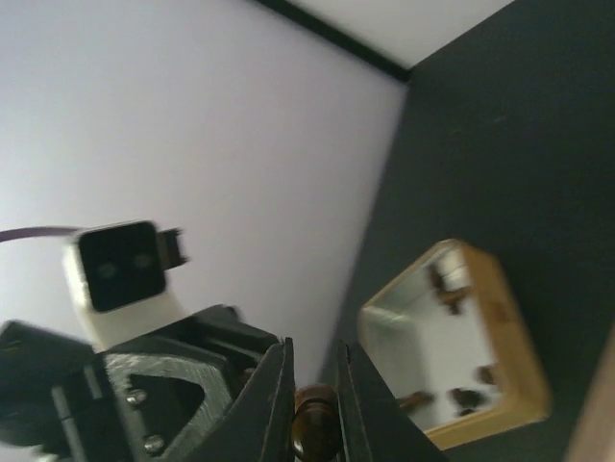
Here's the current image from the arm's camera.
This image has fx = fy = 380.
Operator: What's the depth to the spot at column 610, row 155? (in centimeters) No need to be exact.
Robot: 34 centimeters.
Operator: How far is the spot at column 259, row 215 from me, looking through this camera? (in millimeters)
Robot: 740 millimeters.
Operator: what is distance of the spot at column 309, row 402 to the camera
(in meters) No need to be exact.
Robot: 0.09 meters.
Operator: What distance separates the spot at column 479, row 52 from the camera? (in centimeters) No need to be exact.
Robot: 58 centimeters.
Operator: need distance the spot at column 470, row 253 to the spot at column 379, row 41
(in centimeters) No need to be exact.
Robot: 56 centimeters.
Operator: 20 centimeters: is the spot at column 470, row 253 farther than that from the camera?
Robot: Yes.
